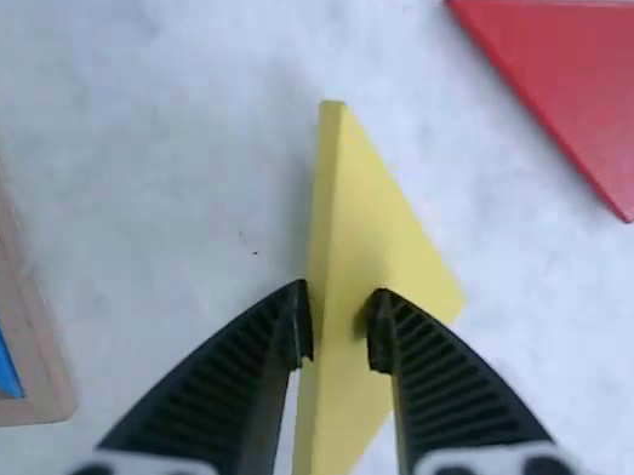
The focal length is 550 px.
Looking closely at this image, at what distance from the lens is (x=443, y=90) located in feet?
0.40

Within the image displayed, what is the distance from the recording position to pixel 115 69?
0.13 m

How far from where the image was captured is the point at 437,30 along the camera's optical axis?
4.63 inches

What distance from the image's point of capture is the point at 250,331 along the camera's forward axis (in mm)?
110

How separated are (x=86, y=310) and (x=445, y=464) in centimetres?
11.7

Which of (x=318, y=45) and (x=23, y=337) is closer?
(x=318, y=45)

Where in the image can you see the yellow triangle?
[363, 210]

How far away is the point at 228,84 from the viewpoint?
12.8cm

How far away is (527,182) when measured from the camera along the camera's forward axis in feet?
0.42

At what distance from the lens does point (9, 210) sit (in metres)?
0.15

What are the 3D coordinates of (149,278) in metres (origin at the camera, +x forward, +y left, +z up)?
(0.151, 0.045, -0.011)

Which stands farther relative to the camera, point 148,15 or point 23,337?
point 23,337

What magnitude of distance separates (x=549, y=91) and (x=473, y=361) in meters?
0.06

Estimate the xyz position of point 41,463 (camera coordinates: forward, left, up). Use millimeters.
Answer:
(184, 88, -72)

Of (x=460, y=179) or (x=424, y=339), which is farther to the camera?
(x=460, y=179)

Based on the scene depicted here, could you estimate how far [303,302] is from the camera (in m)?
0.12

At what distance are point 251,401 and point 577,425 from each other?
106 mm

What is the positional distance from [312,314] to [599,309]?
0.248ft
